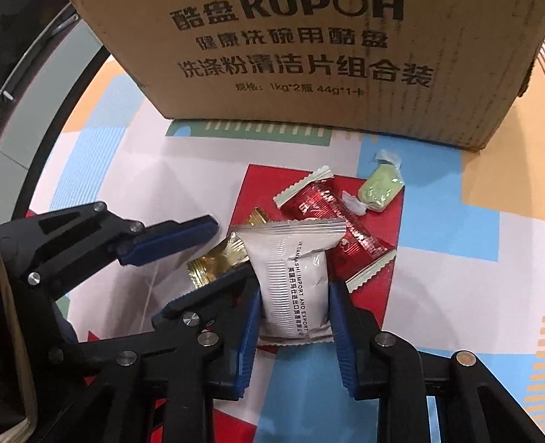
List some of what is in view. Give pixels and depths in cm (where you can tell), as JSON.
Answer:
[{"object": "cardboard box", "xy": [314, 15], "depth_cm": 8.4}, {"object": "gold packet", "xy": [215, 262], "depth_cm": 15.0}, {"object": "green candy", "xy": [381, 188], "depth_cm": 13.4}, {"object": "white packet", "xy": [294, 276], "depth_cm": 10.7}, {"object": "red packet", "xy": [327, 213]}]

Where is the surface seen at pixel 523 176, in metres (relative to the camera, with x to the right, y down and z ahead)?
(0.154, -0.027, 0.117)

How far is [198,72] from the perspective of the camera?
0.447ft

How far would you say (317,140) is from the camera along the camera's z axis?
0.16 m

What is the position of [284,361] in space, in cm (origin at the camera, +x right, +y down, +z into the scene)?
(0.5, 7.2, 13.1)

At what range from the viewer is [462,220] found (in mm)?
125

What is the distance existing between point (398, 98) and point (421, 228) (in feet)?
0.22

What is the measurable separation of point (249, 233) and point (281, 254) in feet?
0.06

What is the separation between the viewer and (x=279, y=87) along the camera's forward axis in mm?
135

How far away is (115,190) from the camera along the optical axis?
0.20m

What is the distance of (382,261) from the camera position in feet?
0.39

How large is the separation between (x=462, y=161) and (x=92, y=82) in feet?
1.46

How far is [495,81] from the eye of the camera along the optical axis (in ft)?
0.25

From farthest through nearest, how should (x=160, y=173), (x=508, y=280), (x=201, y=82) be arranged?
(x=160, y=173)
(x=201, y=82)
(x=508, y=280)

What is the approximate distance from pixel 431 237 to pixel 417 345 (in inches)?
2.24

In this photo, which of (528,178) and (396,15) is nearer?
(396,15)

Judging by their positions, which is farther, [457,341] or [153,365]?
[457,341]

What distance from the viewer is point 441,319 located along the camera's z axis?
0.11 metres
